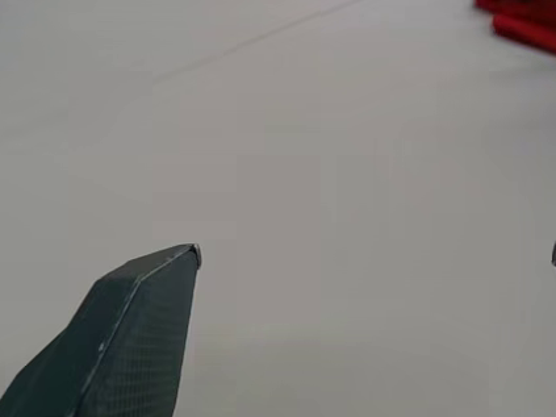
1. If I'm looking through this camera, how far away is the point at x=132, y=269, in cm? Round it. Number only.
8
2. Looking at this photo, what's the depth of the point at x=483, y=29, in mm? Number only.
444
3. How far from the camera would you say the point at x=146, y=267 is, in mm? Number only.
82
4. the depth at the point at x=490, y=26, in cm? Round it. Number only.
45
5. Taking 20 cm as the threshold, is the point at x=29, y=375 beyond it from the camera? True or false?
False.
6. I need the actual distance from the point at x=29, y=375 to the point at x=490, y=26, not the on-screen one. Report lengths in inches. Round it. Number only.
19
